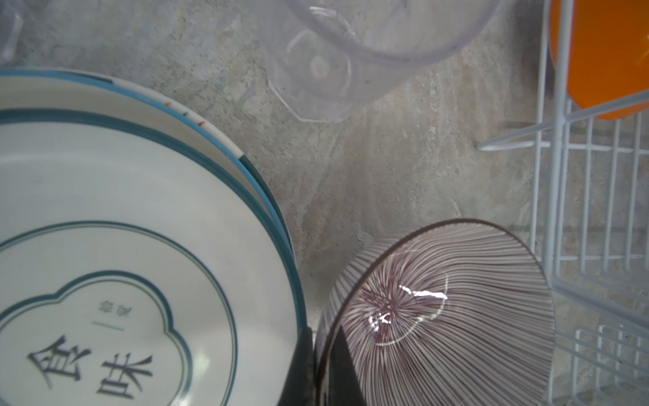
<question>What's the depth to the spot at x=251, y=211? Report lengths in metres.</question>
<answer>0.102 metres.</answer>
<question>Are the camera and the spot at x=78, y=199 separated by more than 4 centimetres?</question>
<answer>Yes.</answer>
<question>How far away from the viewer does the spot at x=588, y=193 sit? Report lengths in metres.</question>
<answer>0.204 metres.</answer>
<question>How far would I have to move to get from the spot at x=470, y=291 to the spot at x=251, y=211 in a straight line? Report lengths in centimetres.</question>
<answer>12.1 centimetres.</answer>
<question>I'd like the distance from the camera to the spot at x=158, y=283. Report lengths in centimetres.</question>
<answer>10.5 centimetres.</answer>
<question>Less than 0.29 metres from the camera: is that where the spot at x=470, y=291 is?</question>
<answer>Yes.</answer>
